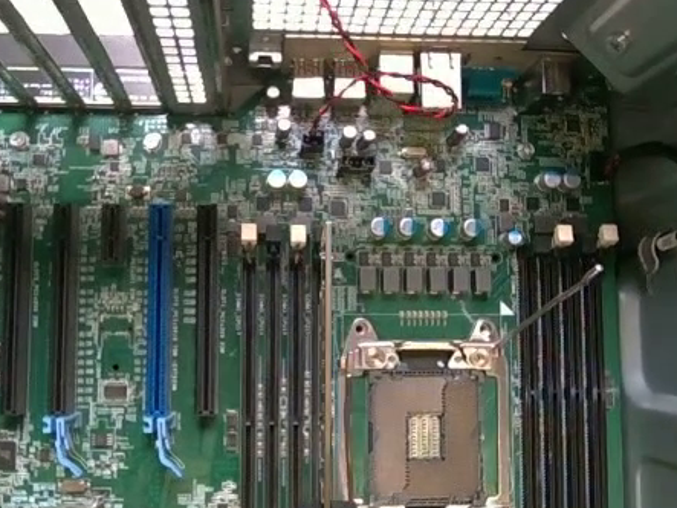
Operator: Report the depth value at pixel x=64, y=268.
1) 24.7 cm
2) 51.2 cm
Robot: 1)
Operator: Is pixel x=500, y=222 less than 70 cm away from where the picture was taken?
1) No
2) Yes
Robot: 2)
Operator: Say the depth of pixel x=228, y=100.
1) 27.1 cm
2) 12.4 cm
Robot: 1)
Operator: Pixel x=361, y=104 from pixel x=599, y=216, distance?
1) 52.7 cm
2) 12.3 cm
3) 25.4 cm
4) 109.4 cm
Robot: 2)
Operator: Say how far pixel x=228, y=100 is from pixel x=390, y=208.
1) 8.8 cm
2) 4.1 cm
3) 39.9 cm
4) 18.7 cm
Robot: 1)
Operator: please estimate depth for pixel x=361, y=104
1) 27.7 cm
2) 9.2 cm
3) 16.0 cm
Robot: 1)
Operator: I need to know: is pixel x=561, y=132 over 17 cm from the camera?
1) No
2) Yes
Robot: 2)
